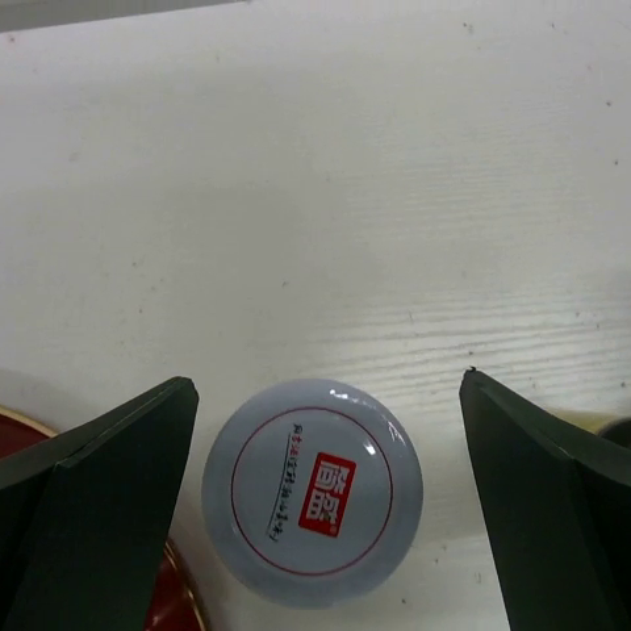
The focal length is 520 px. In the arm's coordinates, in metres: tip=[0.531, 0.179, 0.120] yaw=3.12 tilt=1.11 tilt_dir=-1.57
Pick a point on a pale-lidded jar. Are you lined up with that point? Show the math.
Pale-lidded jar: pixel (313, 490)
Spot straight below the gripper: (326, 387)
Gap right in the picture ≈ -0.004 m
Gap up in the picture ≈ -0.028 m
Picture right, in the arm's axes = (cos(yaw), sin(yaw)) = (cos(3.12), sin(3.12)) = (-1.000, 0.022)
Picture up, in the arm's axes = (-sin(yaw), cos(yaw)) = (-0.022, -1.000)
Move = gap right × picture right + gap up × picture up = -0.004 × (-1.000, 0.022) + (-0.028) × (-0.022, -1.000) = (0.005, 0.028) m
Goal = tip + move = (0.531, 0.179) + (0.005, 0.028) = (0.536, 0.207) m
Distance to move = √(0.005² + 0.028²) = 0.028 m
Lined up (within 0.02 m)? 0.028 ≥ 0.02, so no
